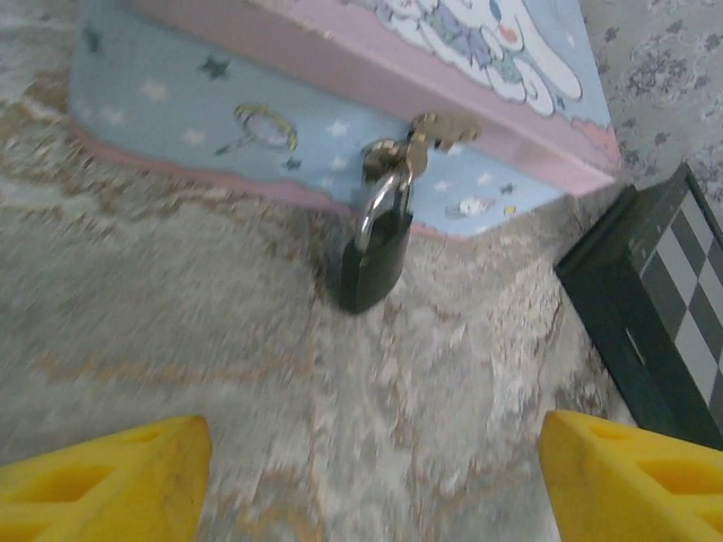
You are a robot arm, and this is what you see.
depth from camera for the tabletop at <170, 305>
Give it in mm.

126mm

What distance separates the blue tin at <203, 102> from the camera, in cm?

10.7cm

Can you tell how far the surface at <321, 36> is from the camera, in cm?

9.0cm

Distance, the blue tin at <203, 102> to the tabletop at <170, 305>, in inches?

2.2in

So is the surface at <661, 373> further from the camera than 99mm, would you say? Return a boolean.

true

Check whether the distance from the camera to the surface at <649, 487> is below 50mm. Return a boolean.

false

